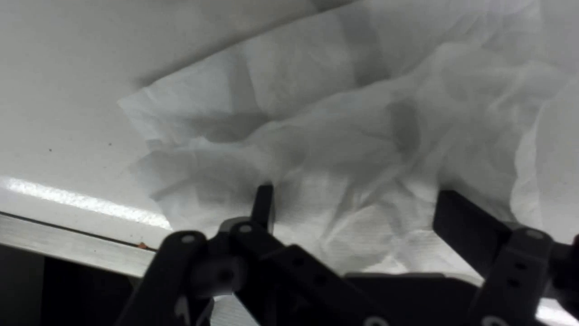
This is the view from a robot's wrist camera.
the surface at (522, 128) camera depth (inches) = 5.7
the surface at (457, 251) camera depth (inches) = 5.5
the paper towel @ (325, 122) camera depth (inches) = 6.0
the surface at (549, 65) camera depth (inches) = 5.6
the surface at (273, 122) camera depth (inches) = 6.1
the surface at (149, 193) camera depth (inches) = 6.5
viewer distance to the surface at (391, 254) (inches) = 6.5
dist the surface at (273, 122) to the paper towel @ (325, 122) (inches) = 1.0
